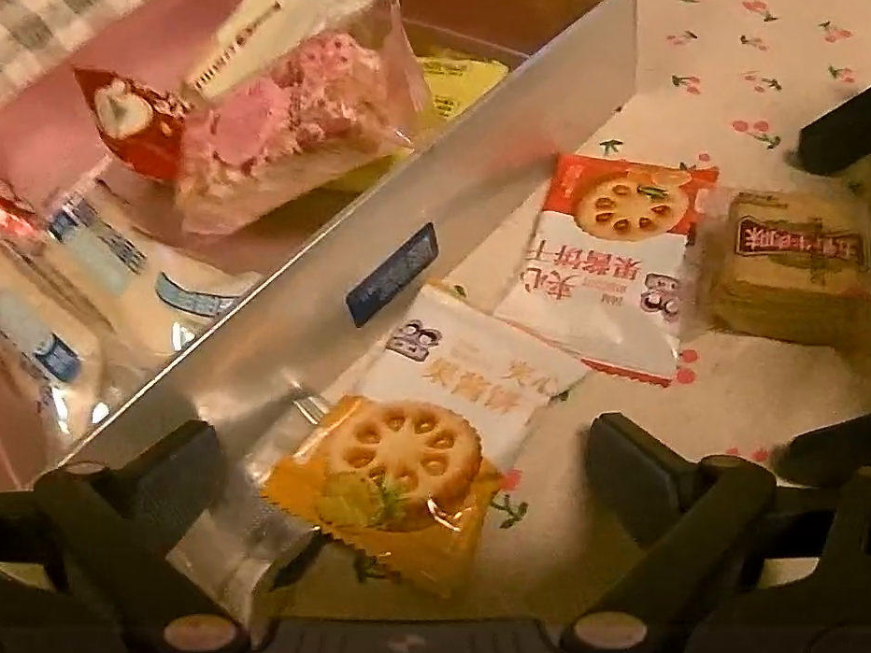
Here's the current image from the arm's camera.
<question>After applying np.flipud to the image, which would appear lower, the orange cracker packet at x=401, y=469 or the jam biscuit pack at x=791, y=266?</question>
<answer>the jam biscuit pack</answer>
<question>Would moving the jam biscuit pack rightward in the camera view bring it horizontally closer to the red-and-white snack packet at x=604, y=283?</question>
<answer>no</answer>
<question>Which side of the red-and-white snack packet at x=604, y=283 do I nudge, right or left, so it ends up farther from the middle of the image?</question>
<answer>left</answer>
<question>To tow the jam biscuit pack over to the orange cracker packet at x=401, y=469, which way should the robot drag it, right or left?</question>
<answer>left</answer>
